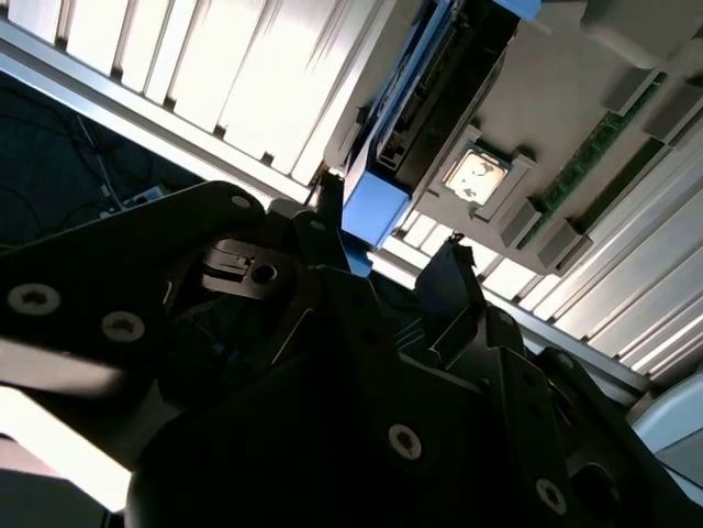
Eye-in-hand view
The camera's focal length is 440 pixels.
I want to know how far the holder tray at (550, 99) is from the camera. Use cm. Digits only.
28.2
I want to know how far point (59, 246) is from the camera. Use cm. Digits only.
7.2
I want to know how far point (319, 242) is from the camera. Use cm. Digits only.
11.0
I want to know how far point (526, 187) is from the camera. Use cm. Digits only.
31.4
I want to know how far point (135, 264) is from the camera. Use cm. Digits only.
7.6
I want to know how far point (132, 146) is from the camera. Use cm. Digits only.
115.4
